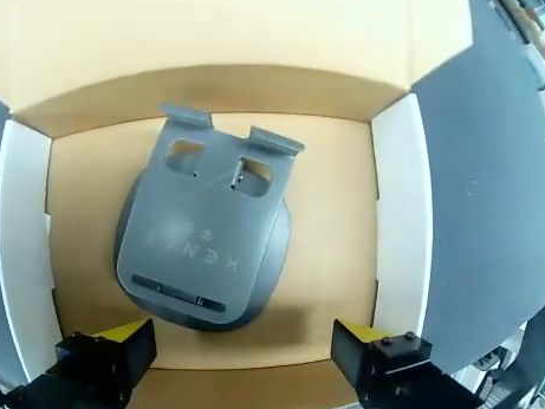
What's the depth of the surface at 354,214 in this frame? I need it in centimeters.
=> Maybe 14.2 cm.
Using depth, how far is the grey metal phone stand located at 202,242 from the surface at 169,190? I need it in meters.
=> Around 0.029 m, point to point.
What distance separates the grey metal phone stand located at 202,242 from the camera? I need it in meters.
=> It's about 0.112 m away.
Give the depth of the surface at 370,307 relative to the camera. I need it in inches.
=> About 5.5 in from the camera.
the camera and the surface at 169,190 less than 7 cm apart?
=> no
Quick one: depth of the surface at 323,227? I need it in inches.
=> 5.4 in.
